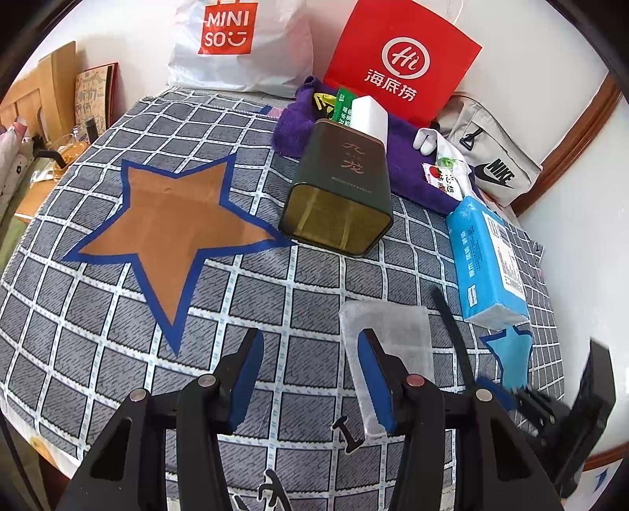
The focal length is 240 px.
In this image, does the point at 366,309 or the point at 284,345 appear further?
the point at 366,309

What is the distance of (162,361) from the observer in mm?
128

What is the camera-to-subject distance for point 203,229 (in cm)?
18.0

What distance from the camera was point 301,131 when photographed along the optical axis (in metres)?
0.23

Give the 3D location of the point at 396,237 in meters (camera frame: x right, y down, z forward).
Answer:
(0.095, -0.040, 0.254)

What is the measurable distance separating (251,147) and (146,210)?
0.14m

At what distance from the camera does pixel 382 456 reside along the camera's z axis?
0.14m

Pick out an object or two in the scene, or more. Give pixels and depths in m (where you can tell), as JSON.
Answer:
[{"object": "checked bed cover", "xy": [275, 299], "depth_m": 0.174}, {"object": "clear plastic pouch", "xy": [387, 334]}, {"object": "orange star", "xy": [169, 220], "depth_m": 0.173}, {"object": "dark green tin", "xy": [342, 189], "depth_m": 0.162}, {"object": "grey checked cloth", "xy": [299, 283], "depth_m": 0.187}]

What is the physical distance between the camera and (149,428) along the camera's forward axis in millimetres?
51

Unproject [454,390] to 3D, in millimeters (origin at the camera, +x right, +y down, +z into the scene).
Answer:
(139, 114, 184)

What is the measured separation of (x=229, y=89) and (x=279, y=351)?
0.39m

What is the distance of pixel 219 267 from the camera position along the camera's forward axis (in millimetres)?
171

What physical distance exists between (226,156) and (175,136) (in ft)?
0.26

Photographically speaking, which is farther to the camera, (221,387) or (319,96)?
(319,96)

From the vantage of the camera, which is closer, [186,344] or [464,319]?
[186,344]

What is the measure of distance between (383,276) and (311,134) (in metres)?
0.15

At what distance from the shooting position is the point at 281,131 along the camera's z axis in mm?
227

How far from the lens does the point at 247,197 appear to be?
0.680 ft
